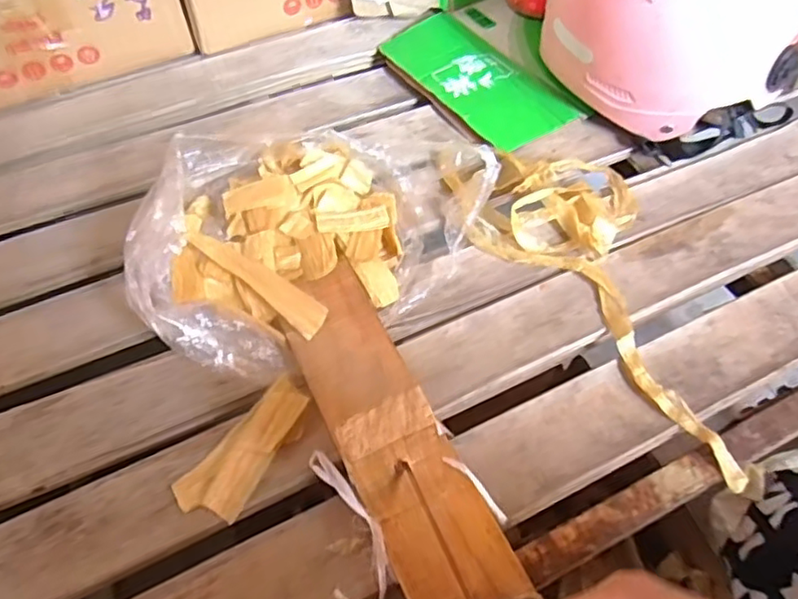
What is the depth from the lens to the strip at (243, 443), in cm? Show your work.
Edge pixels: (305, 388), (181, 512)
Physical size across the view ≈ 10.5 cm
Apparent size = √((305 − 181)² + (512 − 388)²) = 175 px
Focal length ≈ 640 px
Depth = focal length × physical size ÷ apparent size = 640 × 10.5 ÷ 175 = 38.4 cm
